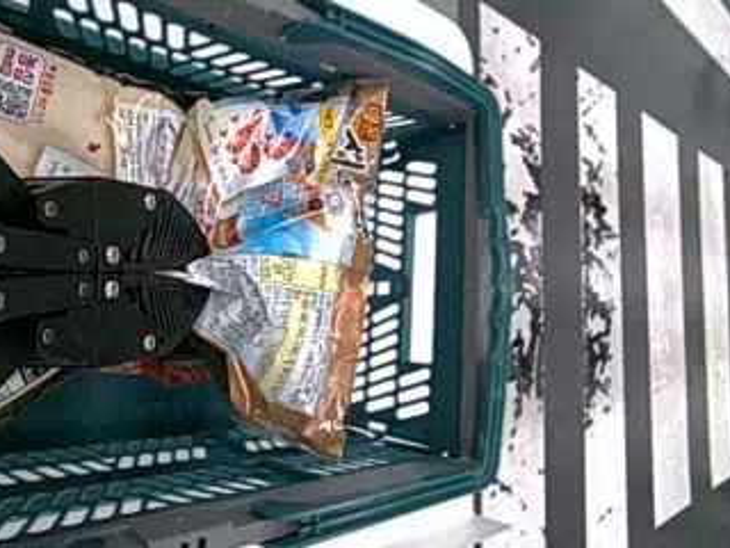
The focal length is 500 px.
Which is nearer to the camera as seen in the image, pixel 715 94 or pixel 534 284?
pixel 534 284

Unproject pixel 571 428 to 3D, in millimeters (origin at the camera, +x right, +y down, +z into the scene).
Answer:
(874, 653, 2089)

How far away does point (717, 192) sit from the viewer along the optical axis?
11.791 ft

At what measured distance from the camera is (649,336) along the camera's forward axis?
2.653 metres

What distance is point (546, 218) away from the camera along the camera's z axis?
203.8 cm

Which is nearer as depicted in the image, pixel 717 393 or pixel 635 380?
pixel 635 380

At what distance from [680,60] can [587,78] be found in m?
1.461

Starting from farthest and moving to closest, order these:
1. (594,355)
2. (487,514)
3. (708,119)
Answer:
1. (708,119)
2. (594,355)
3. (487,514)

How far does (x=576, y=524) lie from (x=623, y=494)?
0.464m

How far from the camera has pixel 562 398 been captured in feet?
6.720

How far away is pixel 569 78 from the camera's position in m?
2.221

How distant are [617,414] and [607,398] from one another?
12.2 centimetres

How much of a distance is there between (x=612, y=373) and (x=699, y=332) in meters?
1.278

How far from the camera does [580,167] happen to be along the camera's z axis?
2250 mm

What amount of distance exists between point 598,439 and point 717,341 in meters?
1.835

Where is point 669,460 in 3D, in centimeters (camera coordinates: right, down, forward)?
(170.0, 104.0, 274.3)

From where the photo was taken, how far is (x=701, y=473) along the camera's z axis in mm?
3064

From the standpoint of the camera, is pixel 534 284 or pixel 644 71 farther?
pixel 644 71

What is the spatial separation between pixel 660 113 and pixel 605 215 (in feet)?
3.543

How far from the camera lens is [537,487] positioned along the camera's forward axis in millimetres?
1901

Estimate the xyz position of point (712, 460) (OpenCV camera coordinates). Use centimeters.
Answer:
(228.4, 122.4, 322.3)

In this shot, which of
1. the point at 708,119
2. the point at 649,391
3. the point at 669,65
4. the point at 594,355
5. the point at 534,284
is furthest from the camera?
the point at 708,119

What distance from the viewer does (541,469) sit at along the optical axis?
1931 millimetres
